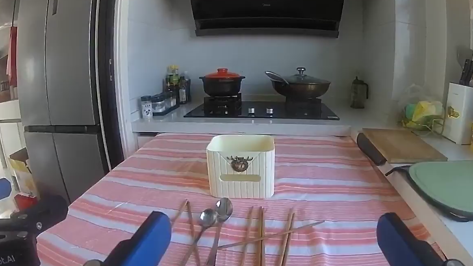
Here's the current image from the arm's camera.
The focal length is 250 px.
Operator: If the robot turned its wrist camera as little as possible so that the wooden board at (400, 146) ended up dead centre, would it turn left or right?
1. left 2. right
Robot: 2. right
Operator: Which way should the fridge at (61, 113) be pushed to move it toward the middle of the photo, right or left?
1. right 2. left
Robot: 1. right
